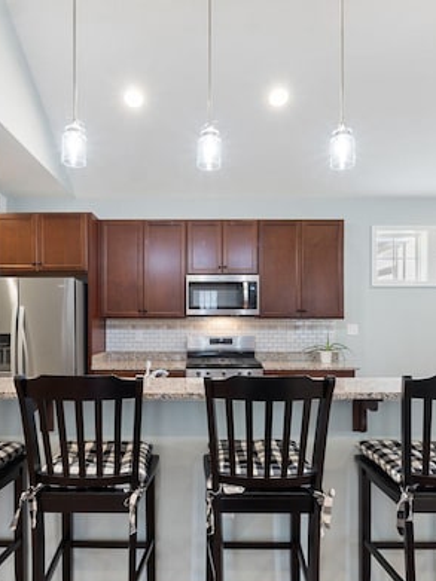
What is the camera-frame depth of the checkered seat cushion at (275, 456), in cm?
187.6
